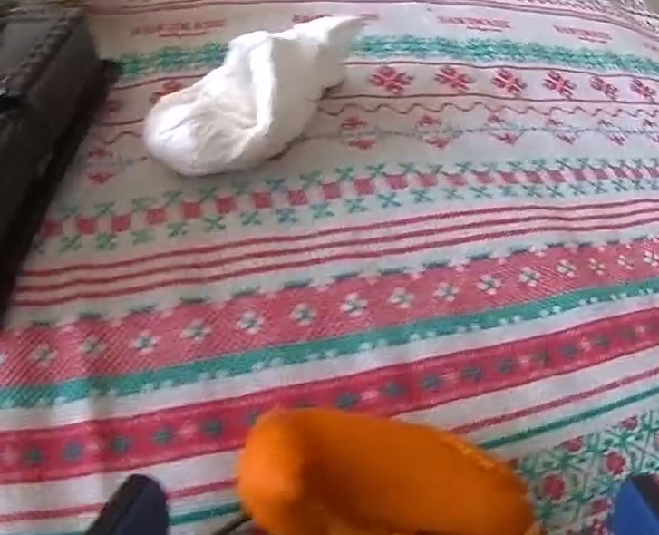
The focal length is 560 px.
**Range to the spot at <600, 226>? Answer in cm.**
Approximately 18.6 cm.

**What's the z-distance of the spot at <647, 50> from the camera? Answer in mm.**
Estimated at 278 mm.

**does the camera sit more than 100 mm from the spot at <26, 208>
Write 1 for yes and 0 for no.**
1

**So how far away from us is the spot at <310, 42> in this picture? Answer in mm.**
About 170 mm from the camera.

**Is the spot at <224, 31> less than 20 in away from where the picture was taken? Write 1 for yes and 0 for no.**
1

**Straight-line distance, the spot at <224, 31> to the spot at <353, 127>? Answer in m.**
Around 0.078 m.

